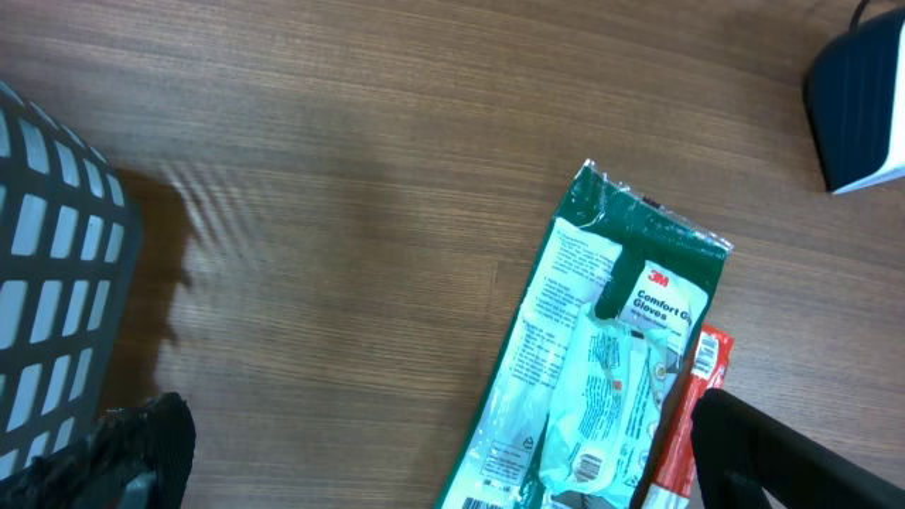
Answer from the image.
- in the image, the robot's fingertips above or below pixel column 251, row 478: above
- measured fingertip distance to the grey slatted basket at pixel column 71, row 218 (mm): 209
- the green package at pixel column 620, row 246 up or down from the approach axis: down
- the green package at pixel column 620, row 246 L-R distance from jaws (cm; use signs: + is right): 11.9
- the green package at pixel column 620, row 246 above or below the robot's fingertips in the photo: above
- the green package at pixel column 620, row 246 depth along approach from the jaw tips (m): 0.225
